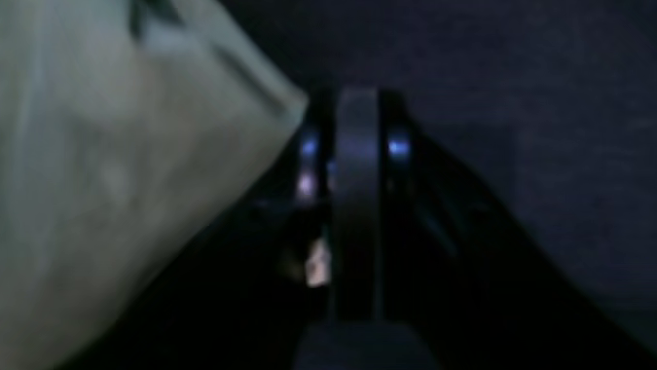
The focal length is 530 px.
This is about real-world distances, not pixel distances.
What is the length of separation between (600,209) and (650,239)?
0.83 inches

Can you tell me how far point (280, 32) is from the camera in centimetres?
18.6

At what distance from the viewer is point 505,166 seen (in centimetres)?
18.5

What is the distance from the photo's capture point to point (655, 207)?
17.8cm

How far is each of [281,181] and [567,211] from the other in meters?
0.14

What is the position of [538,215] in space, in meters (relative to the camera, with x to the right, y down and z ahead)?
(0.076, 0.011, 0.188)

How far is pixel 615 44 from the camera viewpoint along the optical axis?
0.538 ft

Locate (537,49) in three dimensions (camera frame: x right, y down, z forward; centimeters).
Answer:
(6.9, -4.5, 17.0)

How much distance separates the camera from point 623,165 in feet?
0.58

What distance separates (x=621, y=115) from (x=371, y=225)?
0.12m

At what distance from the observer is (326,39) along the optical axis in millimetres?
183

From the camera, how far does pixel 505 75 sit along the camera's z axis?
0.573 feet

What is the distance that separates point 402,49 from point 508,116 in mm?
43

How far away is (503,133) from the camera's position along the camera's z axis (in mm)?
181

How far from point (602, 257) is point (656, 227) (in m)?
0.02

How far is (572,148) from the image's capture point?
0.583 feet

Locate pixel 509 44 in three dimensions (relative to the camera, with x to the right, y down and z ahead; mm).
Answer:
(60, -46, 171)
